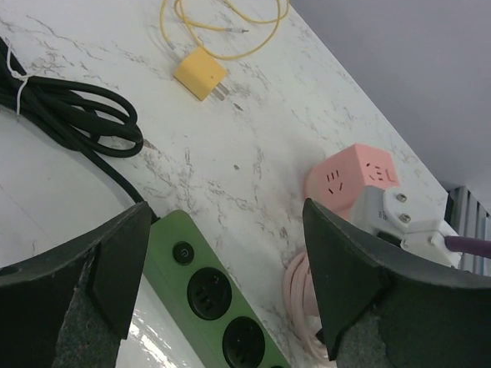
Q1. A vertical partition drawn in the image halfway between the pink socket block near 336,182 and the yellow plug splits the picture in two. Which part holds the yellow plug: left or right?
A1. Left.

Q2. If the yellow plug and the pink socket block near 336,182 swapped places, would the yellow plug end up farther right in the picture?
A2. Yes.

